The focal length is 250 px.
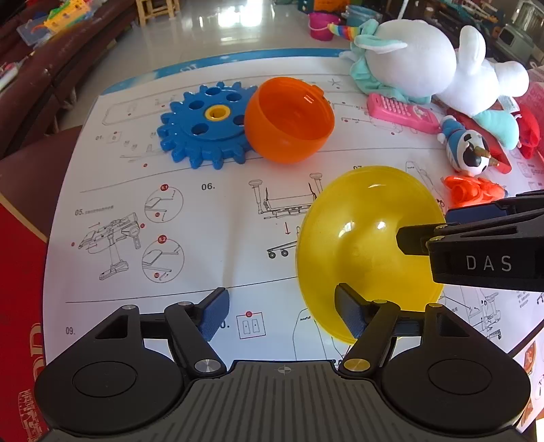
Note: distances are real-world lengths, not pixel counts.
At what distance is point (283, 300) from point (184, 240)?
0.084 metres

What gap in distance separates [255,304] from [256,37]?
1679 millimetres

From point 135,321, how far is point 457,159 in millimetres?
285

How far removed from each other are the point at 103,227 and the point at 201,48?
4.985 ft

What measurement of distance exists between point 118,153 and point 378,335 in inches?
10.52

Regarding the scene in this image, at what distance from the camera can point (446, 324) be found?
3.01 inches

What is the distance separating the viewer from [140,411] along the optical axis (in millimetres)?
39

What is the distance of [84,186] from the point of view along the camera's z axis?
0.633 feet

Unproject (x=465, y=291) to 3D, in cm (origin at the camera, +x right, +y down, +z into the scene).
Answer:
(15.6, 5.1, 17.2)

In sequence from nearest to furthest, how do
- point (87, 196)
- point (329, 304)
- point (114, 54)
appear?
point (329, 304) < point (87, 196) < point (114, 54)

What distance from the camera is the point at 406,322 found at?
0.084 m

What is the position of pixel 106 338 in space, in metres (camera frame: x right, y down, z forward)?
(-0.063, 0.038, 0.068)

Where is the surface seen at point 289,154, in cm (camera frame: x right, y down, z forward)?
(0.5, -5.6, 18.2)

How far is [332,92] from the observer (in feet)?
0.874

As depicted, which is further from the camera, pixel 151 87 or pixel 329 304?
pixel 151 87

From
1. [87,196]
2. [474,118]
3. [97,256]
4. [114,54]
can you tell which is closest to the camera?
[97,256]

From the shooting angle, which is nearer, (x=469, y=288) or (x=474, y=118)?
(x=469, y=288)

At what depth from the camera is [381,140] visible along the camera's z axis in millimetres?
236

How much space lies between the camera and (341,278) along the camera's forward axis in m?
0.140

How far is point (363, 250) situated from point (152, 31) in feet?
7.718

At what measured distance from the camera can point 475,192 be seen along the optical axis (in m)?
0.185

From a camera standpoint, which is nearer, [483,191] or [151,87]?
[483,191]

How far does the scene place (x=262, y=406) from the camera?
0.046m
